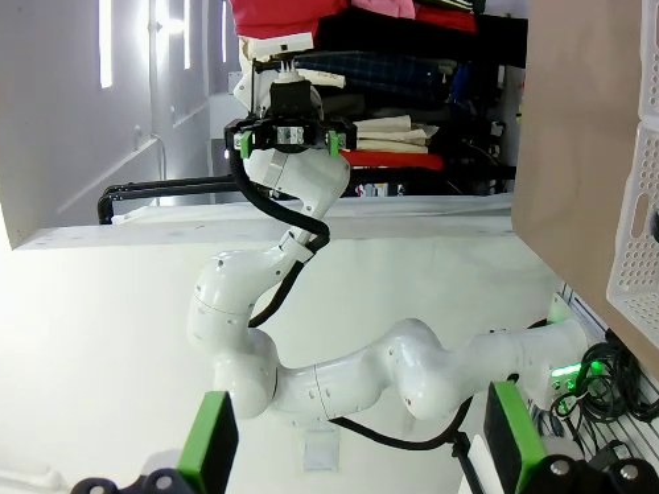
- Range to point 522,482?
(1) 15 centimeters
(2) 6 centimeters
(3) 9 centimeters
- 3
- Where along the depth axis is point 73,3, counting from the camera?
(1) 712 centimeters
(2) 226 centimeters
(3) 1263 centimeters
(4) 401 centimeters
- 2
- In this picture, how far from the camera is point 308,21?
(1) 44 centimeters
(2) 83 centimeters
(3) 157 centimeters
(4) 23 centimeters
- 3
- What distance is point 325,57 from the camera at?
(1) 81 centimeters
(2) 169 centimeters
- 2
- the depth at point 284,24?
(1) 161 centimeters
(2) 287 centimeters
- 1
